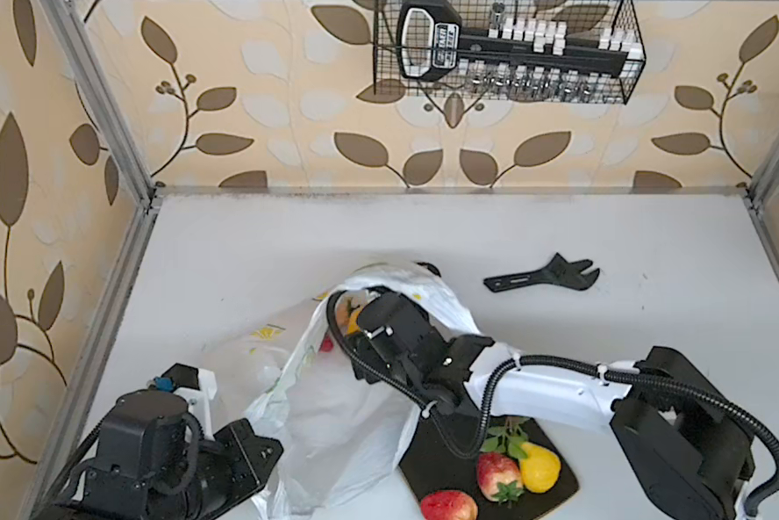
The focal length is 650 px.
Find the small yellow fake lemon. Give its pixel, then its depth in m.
(542, 468), 0.838 m
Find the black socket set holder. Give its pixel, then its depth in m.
(433, 39), 0.855 m
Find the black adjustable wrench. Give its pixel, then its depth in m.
(578, 275), 1.095 m
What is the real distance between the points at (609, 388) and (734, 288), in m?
0.662
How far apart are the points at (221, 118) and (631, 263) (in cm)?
76.2
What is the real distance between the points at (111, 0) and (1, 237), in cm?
39.2
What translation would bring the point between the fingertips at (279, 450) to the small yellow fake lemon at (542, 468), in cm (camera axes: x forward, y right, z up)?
14.2, 31.3, -6.6
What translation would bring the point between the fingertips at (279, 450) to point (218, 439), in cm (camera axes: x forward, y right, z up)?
-9.2, -3.8, 3.7
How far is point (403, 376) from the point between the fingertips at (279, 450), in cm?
15.6
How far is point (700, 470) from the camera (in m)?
0.516
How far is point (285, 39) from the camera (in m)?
1.021
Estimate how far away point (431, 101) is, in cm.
111.3
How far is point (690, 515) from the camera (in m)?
0.524
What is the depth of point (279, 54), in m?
1.045
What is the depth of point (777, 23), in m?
1.000
